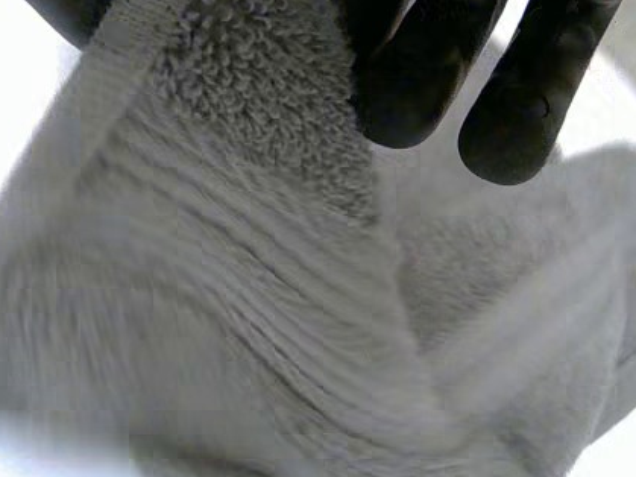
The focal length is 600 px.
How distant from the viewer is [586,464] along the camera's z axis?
1.008ft

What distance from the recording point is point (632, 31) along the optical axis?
606 millimetres

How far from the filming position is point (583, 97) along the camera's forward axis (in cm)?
54.7

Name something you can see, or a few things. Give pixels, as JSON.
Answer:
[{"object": "towel", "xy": [249, 284]}]

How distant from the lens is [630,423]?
33.4 cm
